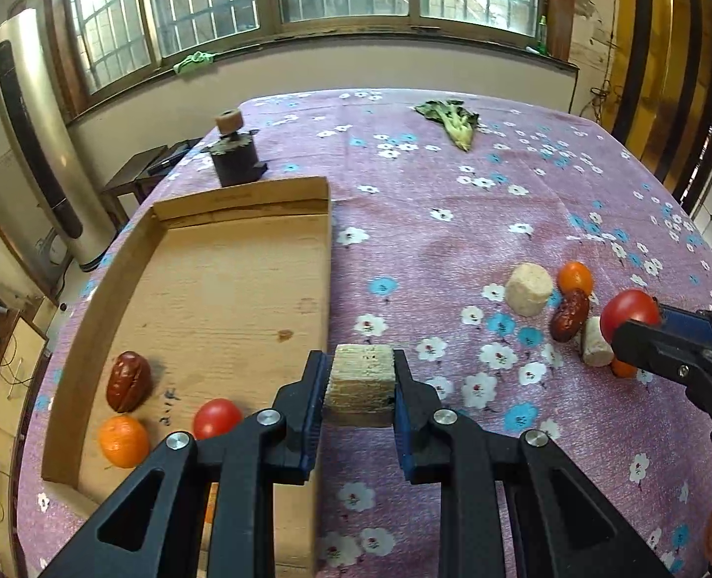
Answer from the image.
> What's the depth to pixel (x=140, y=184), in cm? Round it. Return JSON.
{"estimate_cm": 104}
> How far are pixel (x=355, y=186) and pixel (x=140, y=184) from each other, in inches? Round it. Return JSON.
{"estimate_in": 49}
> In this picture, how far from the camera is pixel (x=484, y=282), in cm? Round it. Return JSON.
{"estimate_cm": 23}
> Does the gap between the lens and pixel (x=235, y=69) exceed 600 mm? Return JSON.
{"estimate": true}
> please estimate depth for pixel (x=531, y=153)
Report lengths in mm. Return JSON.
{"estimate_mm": 377}
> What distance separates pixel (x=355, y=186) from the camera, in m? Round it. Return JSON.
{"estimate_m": 0.32}
